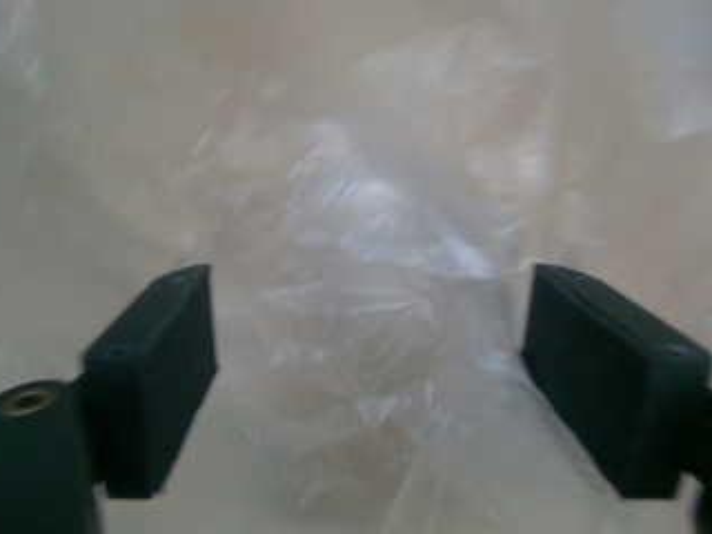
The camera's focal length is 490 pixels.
Depth reading at the plastic bag located at (350,334)? No need to be exact.
Answer: 20 centimetres
Camera-to-spot at (653,274) range? No need to be exact.
Answer: 20 centimetres
need distance the plastic bag located at (350,334) to the spot at (127,232)
No need to be exact.
Answer: 11 centimetres
If I'm looking through this camera, how far away is the spot at (450,354)? No need to be exact.
Answer: 20 centimetres
am i right that the spot at (650,370) is further from camera than the spot at (452,94)
(Y/N)
Answer: N
How much distance separates the camera from the spot at (127,232)? No need to be exact.
Answer: 21 centimetres
